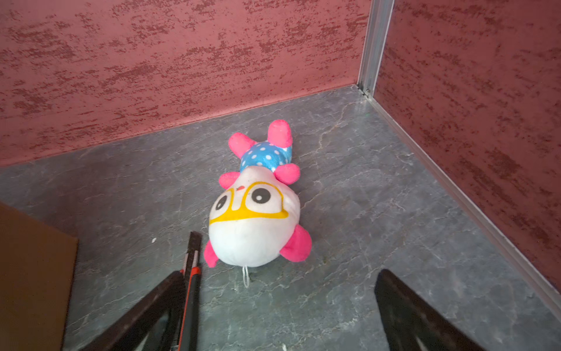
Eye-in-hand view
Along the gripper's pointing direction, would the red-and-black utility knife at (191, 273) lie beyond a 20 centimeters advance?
no
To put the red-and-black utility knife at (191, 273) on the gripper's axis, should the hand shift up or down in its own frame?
down
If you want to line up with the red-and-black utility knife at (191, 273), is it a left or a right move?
left
